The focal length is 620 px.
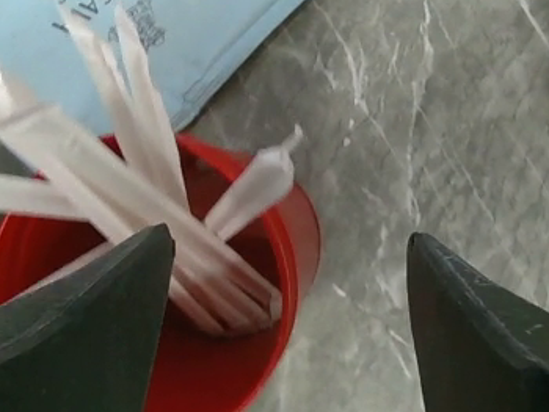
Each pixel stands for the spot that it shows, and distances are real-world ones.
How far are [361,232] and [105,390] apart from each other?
0.833 feet

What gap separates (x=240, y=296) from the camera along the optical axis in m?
0.253

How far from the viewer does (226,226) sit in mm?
219

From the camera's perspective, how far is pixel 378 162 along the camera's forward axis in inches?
13.64

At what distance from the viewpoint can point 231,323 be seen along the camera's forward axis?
263 millimetres

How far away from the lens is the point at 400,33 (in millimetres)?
342

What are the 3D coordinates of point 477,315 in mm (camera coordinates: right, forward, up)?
(31, 92, -17)

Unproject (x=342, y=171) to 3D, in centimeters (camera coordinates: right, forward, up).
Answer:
(3.9, 34.9, 2.0)

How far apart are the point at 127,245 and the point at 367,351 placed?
24.7 centimetres

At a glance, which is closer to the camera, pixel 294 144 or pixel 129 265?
pixel 129 265

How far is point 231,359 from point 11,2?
23.2cm

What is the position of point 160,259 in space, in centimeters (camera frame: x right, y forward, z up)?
(-2.6, 14.4, -1.2)

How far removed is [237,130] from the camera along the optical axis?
1.168ft

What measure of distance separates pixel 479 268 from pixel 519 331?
0.882 ft

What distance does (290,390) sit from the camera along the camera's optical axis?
359 mm

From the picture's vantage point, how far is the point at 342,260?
0.351 m

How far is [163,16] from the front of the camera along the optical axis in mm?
342

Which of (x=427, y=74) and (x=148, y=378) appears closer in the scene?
(x=148, y=378)

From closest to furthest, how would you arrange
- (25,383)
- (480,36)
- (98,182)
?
(25,383)
(98,182)
(480,36)

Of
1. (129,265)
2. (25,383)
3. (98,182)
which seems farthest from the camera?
(98,182)

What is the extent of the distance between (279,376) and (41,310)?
279mm

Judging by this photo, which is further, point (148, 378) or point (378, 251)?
point (378, 251)
